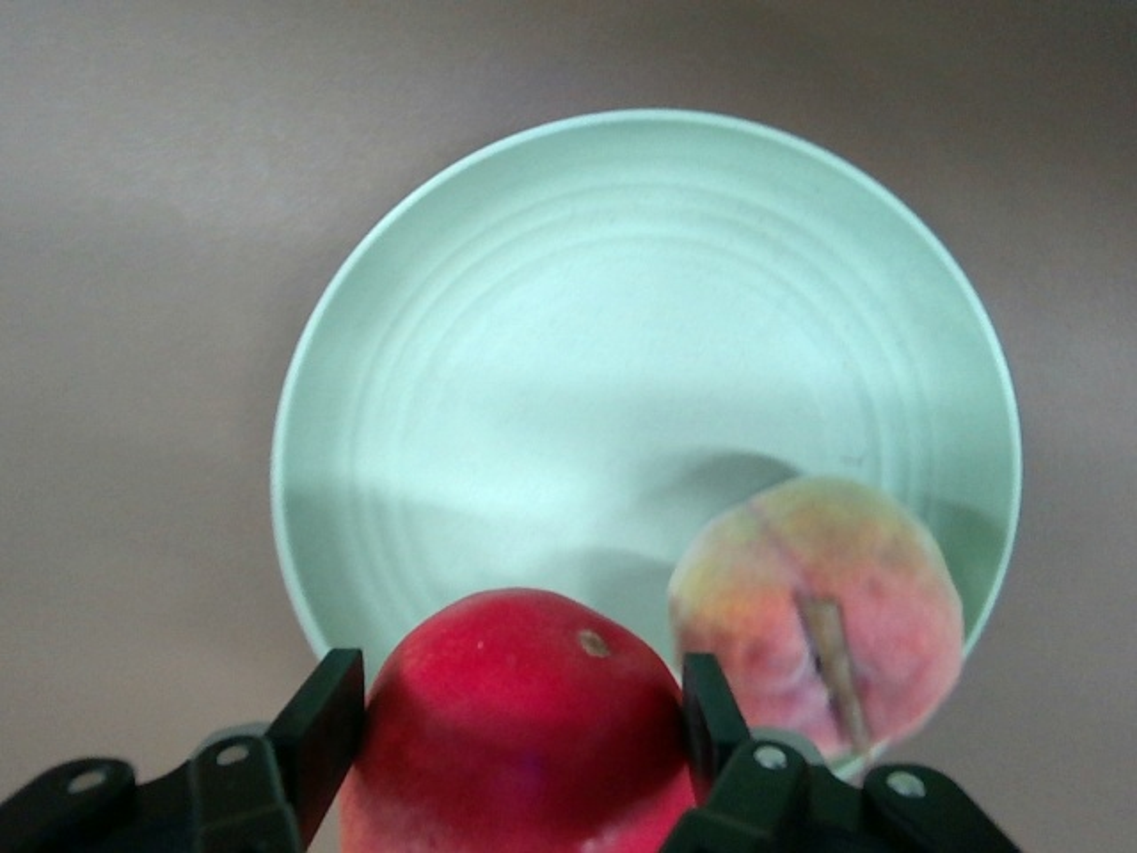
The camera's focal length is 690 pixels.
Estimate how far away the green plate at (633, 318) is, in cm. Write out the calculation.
Actual size ≈ 21.4 cm
Opposite edges: (280, 400), (1008, 372)
Size in pixels = √((1008 − 280)² + (400 − 372)²) = 729 px
Depth = focal length × actual size ÷ size in pixels = 690 × 21.4 ÷ 729 = 20.3 cm
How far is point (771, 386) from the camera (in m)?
0.221
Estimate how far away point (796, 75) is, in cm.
21.1
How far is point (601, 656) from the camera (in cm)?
15.0
